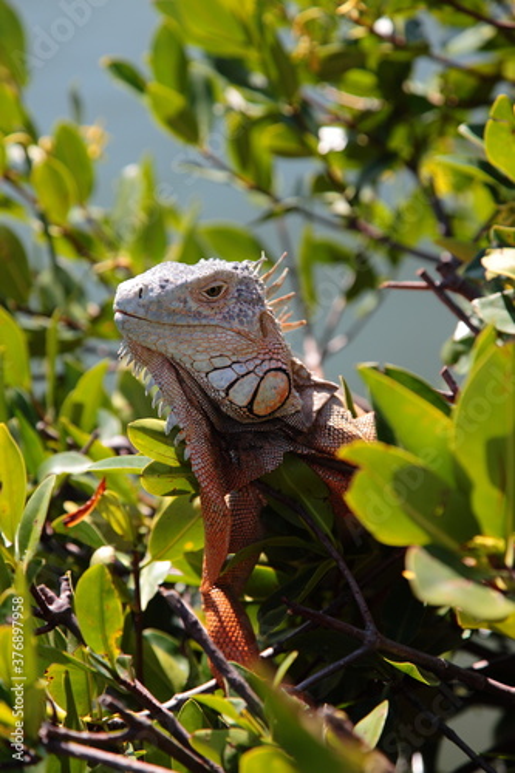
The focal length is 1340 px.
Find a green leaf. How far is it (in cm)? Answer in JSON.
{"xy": [404, 498], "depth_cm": 49.1}
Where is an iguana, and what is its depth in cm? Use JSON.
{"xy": [232, 408], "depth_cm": 67.7}
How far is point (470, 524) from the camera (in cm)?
50.0
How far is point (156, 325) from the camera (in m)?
0.660
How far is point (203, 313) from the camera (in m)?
0.671
